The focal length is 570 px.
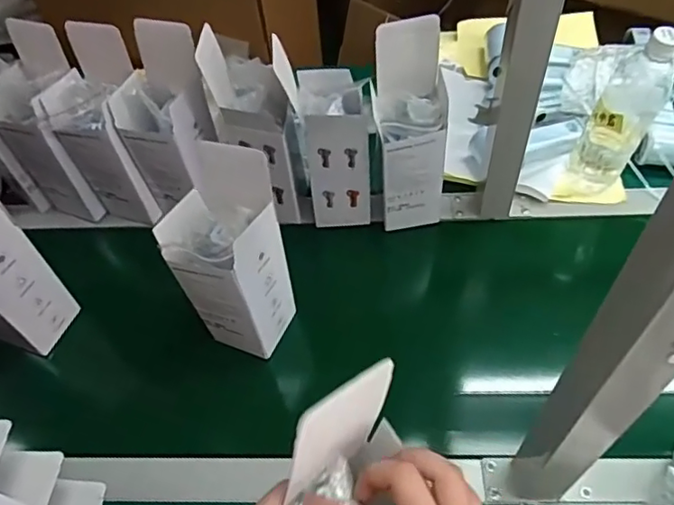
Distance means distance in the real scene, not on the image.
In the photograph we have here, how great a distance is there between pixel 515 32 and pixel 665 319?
1.156 feet

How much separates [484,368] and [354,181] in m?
0.52

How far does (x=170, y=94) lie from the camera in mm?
641

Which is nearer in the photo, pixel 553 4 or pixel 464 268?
pixel 553 4

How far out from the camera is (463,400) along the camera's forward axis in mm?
1074

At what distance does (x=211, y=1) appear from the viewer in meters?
0.86

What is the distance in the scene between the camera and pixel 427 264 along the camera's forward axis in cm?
82.6

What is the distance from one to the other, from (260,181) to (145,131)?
233 mm

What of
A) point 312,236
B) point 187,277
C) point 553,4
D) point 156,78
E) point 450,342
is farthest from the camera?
point 450,342

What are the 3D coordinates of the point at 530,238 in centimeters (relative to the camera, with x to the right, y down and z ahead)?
(27.6, -2.0, 81.9)

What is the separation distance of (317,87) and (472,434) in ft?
2.40

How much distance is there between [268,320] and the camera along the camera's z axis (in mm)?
618

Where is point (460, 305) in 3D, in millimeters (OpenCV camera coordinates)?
(207, 88, 959)

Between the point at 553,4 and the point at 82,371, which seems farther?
the point at 82,371

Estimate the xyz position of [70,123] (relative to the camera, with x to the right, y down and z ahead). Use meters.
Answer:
(-0.299, -0.145, 0.645)

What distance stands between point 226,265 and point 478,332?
1.915 feet

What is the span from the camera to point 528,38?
535mm

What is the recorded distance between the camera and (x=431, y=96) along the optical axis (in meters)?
0.64

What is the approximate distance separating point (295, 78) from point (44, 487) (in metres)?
0.46

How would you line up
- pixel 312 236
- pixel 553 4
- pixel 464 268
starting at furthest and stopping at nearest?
pixel 464 268 > pixel 312 236 > pixel 553 4

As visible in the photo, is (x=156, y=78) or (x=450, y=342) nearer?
(x=156, y=78)

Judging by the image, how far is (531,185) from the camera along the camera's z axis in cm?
73.4

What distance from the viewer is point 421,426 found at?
1.10 meters
